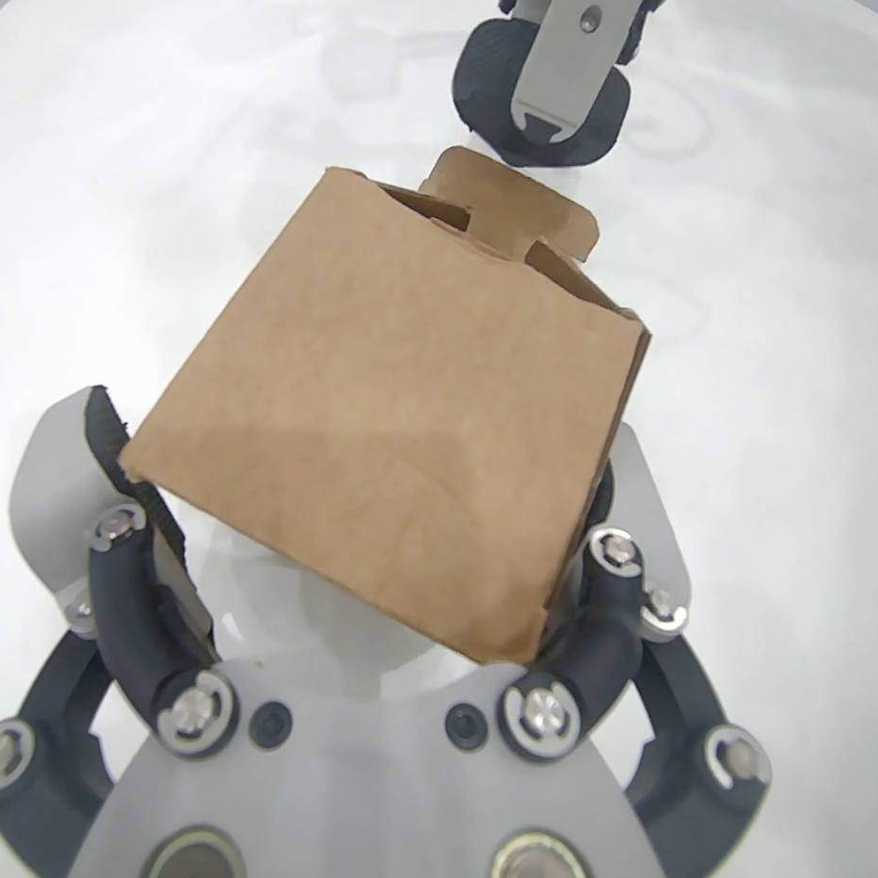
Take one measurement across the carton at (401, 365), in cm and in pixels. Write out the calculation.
Real span ≈ 8.4 cm
Opposite edges: (245, 280), (602, 474)
Span in pixels = √((602 − 245)² + (474 − 280)²) = 406 px
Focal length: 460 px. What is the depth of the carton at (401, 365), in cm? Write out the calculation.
Depth = focal length × real span ÷ span in pixels = 460 × 8.4 ÷ 406 = 9.5 cm
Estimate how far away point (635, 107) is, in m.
0.241
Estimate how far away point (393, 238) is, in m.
0.103
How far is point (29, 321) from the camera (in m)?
0.170
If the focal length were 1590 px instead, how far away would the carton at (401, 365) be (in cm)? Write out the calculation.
Depth = focal length × real span ÷ span in pixels = 1590 × 8.4 ÷ 406 = 32.9 cm
